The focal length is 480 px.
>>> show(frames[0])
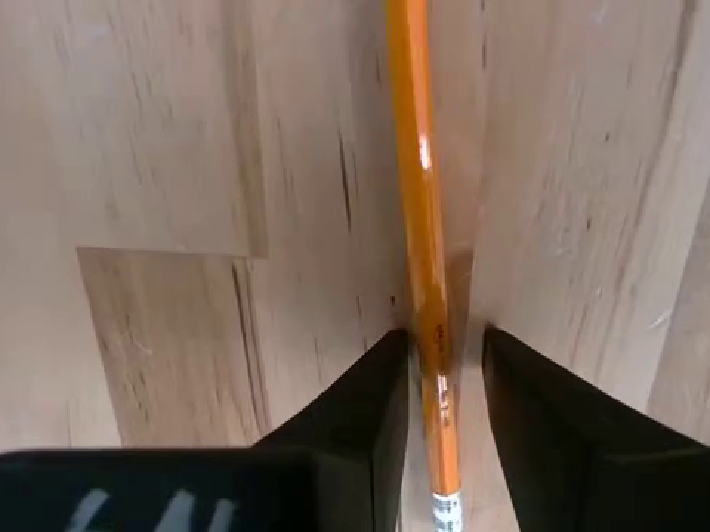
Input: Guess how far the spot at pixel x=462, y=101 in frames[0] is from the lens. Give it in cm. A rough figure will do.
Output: about 9 centimeters
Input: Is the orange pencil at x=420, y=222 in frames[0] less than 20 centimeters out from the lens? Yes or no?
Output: yes
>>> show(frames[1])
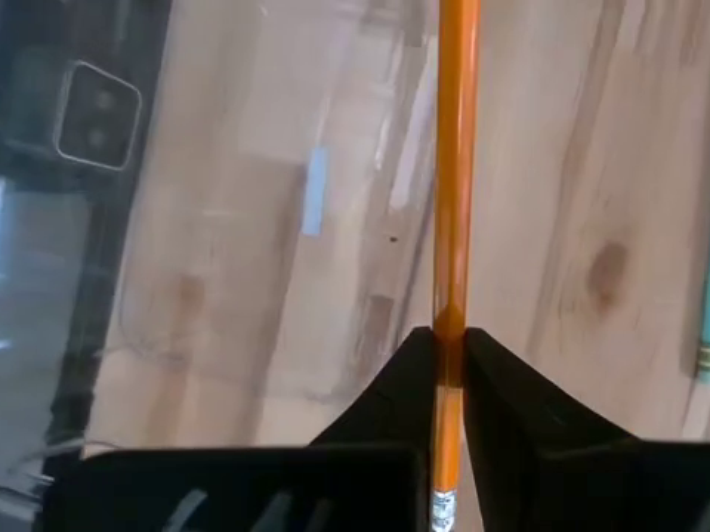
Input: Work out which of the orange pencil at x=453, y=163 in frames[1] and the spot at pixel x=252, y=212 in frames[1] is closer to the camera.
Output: the orange pencil at x=453, y=163 in frames[1]
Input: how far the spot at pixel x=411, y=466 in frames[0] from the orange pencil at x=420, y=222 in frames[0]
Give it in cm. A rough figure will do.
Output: about 7 centimeters
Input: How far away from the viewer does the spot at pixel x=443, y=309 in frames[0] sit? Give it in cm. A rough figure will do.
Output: about 10 centimeters
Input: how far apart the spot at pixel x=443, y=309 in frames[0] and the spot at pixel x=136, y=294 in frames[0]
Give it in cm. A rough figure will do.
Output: about 7 centimeters
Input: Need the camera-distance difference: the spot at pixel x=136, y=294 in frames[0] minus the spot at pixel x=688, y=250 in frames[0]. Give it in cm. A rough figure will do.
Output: about 2 centimeters
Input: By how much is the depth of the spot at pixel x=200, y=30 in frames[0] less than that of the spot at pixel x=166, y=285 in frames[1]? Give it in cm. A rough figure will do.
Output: 18 centimeters
